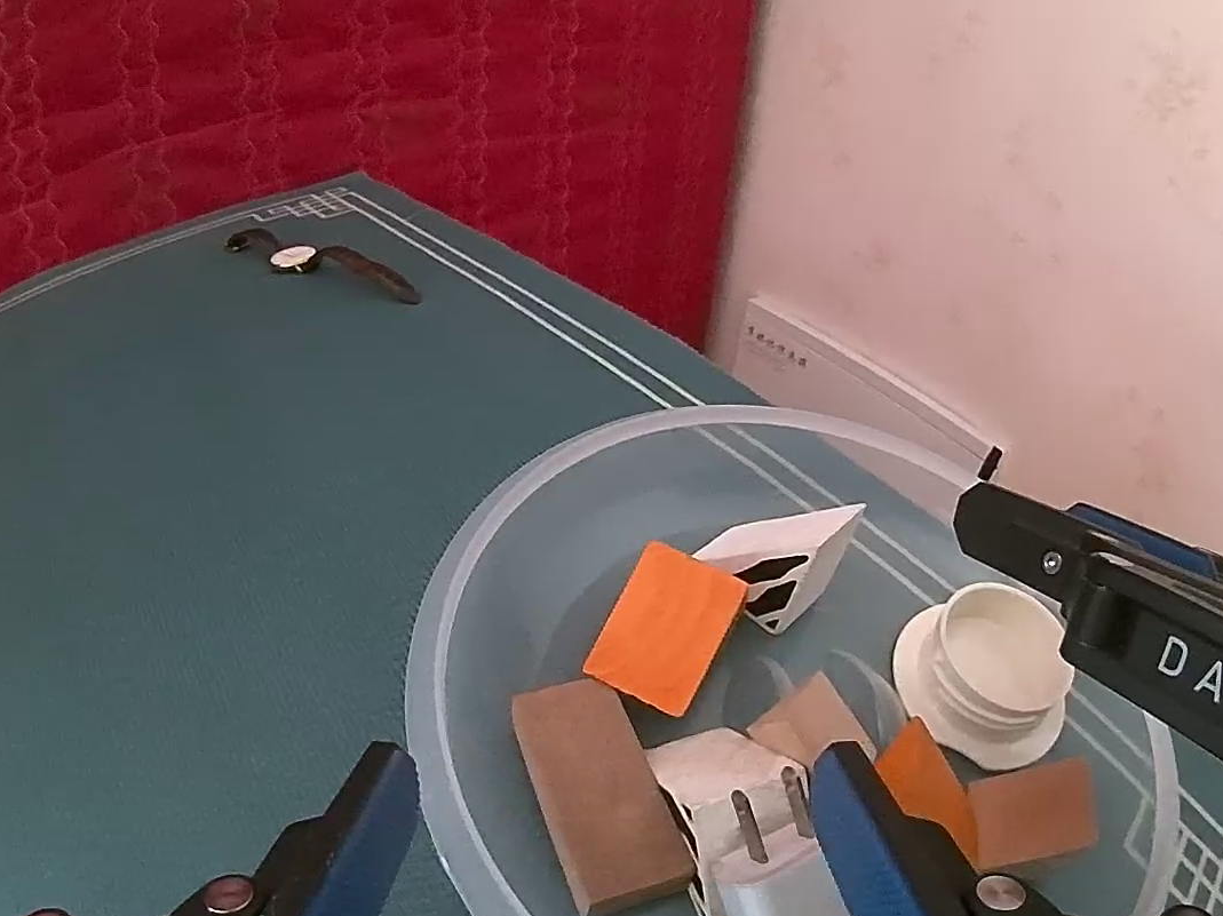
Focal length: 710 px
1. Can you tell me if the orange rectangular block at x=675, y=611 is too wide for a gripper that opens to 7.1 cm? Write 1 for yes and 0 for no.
0
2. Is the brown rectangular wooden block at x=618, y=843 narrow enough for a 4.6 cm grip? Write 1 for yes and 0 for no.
1
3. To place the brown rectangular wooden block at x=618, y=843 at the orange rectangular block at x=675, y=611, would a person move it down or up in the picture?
Up
